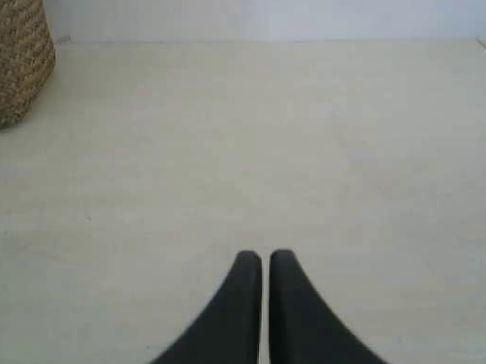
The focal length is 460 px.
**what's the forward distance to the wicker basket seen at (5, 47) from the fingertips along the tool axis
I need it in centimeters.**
about 34.8 cm

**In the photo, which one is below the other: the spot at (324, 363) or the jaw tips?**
the spot at (324, 363)

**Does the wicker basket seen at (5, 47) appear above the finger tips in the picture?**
yes

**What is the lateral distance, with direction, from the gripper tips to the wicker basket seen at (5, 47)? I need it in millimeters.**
left 244 mm

